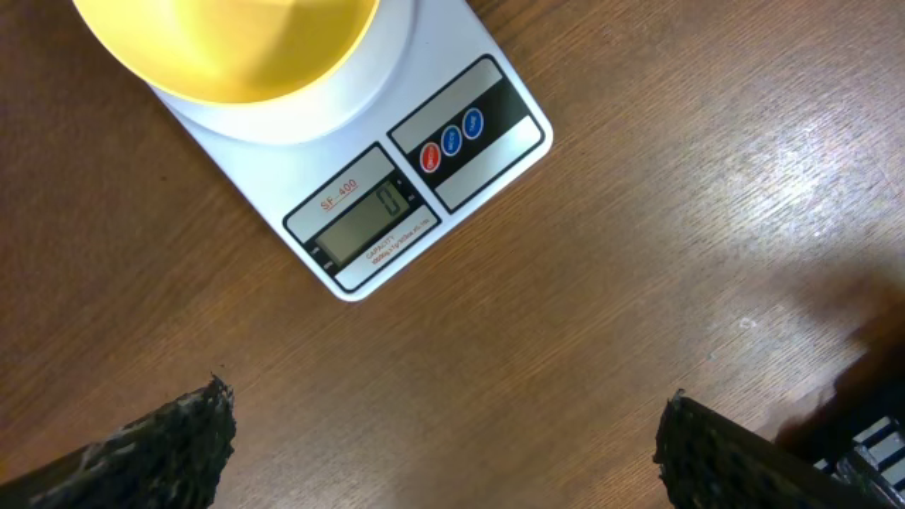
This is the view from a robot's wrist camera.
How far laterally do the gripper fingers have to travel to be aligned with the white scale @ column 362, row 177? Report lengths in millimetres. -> 48 left
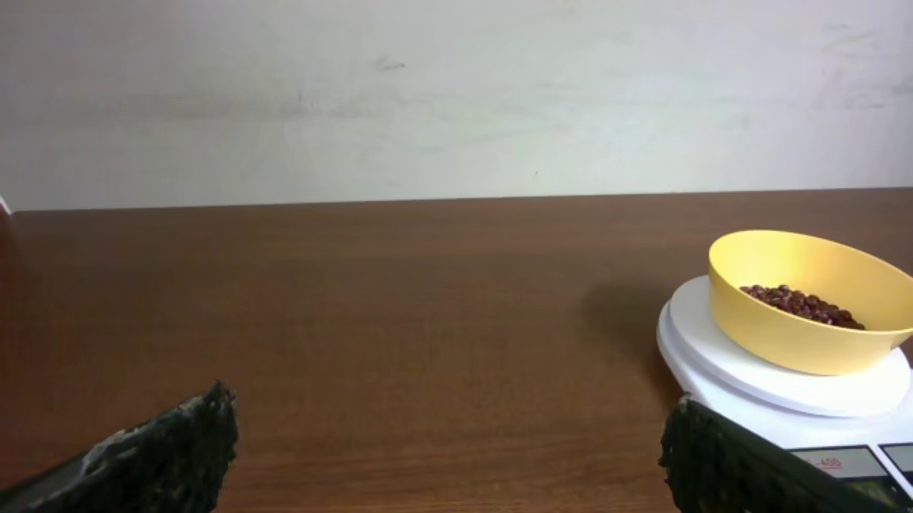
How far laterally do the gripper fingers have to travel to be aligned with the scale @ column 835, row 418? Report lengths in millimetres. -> 225 right
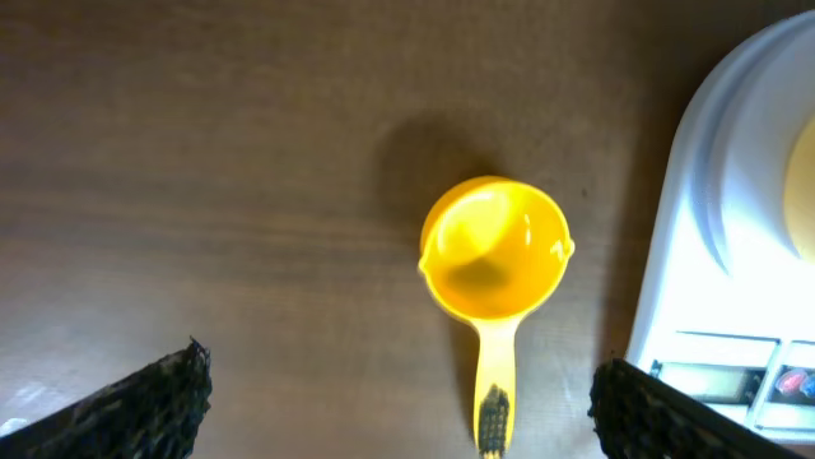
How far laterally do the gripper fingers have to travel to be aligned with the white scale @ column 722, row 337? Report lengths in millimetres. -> 160 right
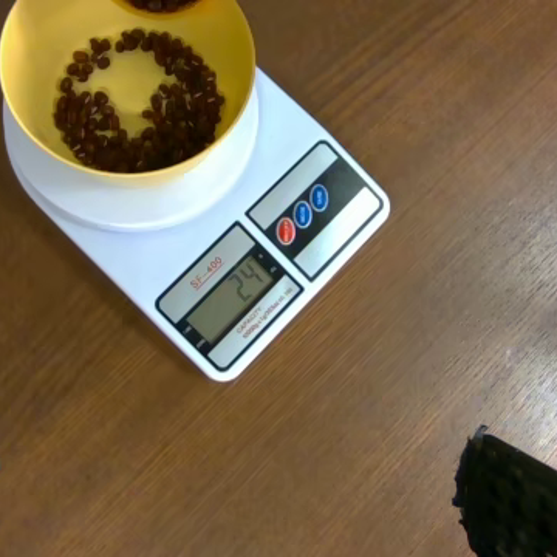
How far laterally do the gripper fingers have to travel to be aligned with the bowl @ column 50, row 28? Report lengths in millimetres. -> 94 left
